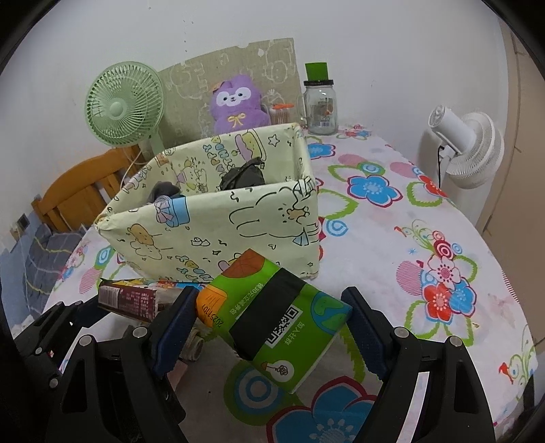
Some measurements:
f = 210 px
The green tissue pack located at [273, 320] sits 3.7 in from the camera.
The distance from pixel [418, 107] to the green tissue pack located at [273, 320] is 31.5 in.
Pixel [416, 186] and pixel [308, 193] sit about 9.7 in from each other.
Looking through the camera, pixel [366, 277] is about 6.8 in away.
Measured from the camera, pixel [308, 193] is 4.7 in away.
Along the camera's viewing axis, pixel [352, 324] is 3.8 in out.
